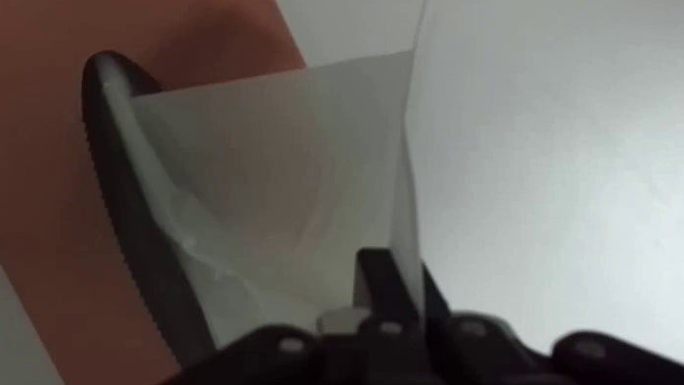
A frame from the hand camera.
Report the depth value at point column 162, row 71. Answer: ~8.8 inches
Would you say point column 592, row 118 sits under 30 inches away from the camera? (yes/no) Answer: yes
Compare the depth of point column 679, row 69 and point column 319, row 364. Which is farther? Answer: point column 679, row 69
Does point column 463, row 8 fall at a range of less than 6 inches from the camera? (yes/no) Answer: no
From where this photo was taken, how far away is point column 165, row 91? Answer: ~8.8 inches
Estimate the distance between the camera and point column 8, row 161. Answer: ~8.6 inches
Give an estimate of the distance between point column 319, row 364 and point column 165, row 91. Answer: ~5.1 inches
dist point column 8, row 161 to point column 679, row 69? Answer: ~12.8 inches
